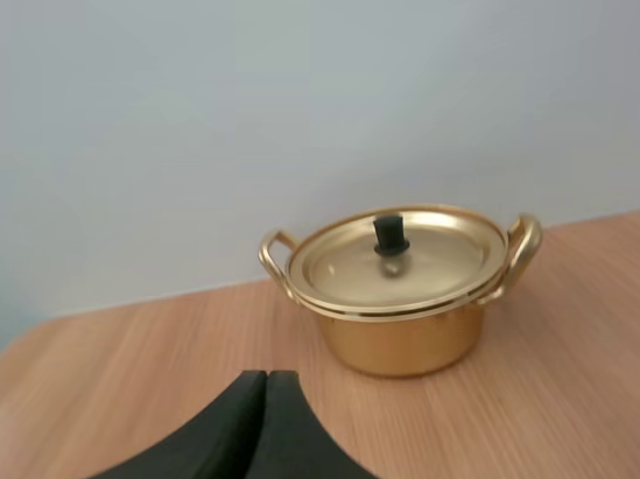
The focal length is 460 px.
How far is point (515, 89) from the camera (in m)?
0.425
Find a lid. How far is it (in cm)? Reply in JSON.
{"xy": [409, 259], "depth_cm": 33.4}
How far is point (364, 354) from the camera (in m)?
0.324
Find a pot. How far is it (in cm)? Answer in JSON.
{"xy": [399, 282], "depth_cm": 31.1}
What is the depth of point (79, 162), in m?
0.439
